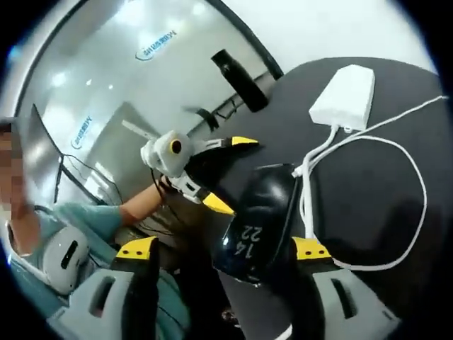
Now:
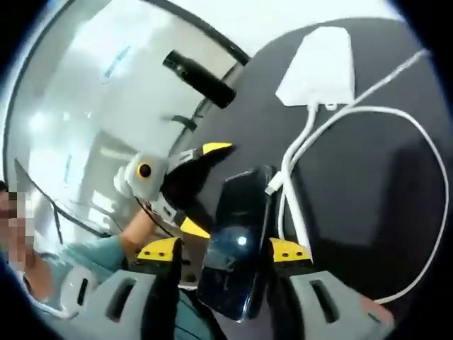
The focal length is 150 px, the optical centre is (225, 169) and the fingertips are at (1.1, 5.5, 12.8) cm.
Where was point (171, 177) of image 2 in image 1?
[196, 159]
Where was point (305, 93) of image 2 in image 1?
[330, 115]
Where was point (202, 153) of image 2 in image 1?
[230, 143]
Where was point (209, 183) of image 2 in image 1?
[234, 170]
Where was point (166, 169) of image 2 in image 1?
[192, 151]
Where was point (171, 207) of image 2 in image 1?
[195, 184]
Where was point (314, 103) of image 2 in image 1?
[336, 124]
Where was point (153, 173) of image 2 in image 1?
[183, 151]
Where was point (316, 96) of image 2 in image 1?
[338, 120]
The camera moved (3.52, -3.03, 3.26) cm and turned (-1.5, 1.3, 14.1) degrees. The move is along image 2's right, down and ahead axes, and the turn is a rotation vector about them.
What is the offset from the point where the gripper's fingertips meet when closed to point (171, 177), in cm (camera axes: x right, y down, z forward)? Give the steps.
In image 1: (196, 159)
Lens distortion: too large to triangulate
Depth ~ 26.1 cm
Right of the camera ~ -9.8 cm
Down from the camera ~ 1.5 cm
Offset = (right, down, depth) - fingertips = (-9.8, 1.5, 26.1) - (1.1, 5.5, 12.8) = (-10.9, -4.0, 13.3) cm
Between the fingers? no
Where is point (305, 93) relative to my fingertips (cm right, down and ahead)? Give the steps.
In image 1: (330, 115)
Lens distortion: too large to triangulate
Depth ~ 14.0 cm
Right of the camera ~ 9.3 cm
Down from the camera ~ -8.9 cm
Offset = (right, down, depth) - fingertips = (9.3, -8.9, 14.0) - (1.1, 5.5, 12.8) = (8.2, -14.4, 1.2) cm
Between the fingers? no
